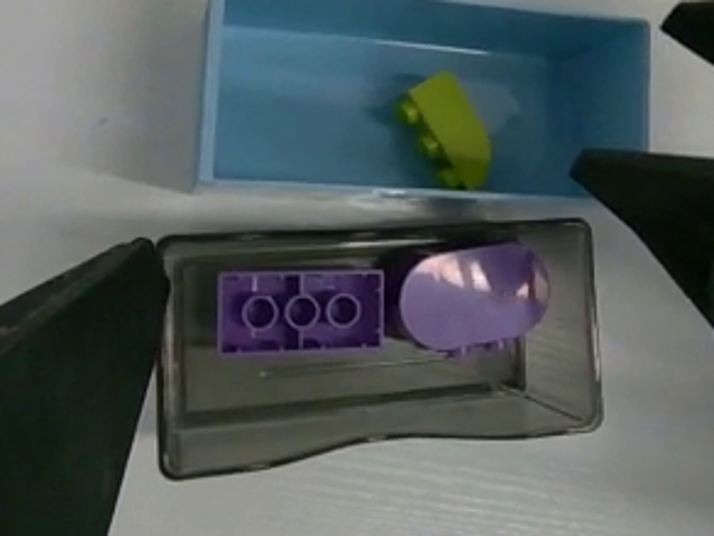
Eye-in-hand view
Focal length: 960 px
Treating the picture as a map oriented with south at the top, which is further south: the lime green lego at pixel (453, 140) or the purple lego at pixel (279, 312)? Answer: the lime green lego
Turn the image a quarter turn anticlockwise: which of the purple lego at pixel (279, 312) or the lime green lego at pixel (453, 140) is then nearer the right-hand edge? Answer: the purple lego
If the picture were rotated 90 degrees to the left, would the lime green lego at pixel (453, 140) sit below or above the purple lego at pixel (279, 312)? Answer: above
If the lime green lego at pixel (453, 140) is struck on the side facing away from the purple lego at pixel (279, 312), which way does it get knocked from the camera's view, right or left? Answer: left
